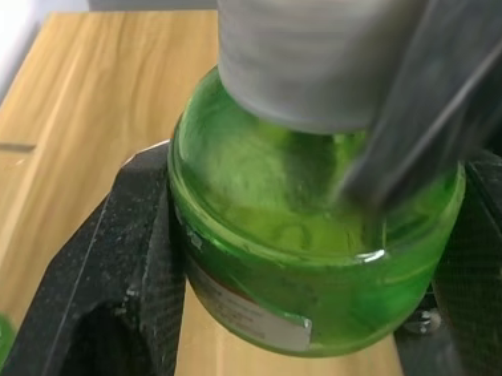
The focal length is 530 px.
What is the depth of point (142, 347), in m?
0.06
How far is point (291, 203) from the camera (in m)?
0.06
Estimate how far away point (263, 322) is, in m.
0.07
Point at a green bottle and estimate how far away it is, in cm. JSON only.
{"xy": [304, 275], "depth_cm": 6.2}
